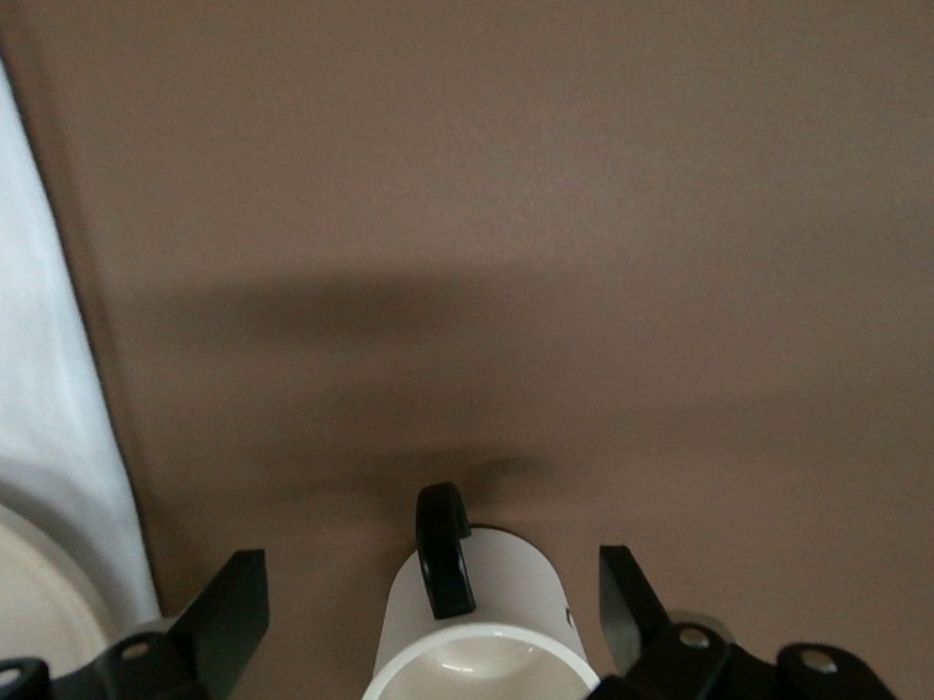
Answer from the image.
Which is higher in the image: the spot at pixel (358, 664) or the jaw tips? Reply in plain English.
The jaw tips are higher in the image.

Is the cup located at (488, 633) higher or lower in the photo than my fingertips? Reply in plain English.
In the photo, the cup located at (488, 633) appears lower than the fingertips.

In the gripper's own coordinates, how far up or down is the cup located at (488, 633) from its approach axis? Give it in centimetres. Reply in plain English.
The up/down move of the end effector in its own frame that lines it up with the cup located at (488, 633) is 4.6 cm down.

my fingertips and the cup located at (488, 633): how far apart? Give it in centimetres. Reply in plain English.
From the end effector fingertips to the cup located at (488, 633) it is 5.9 cm.

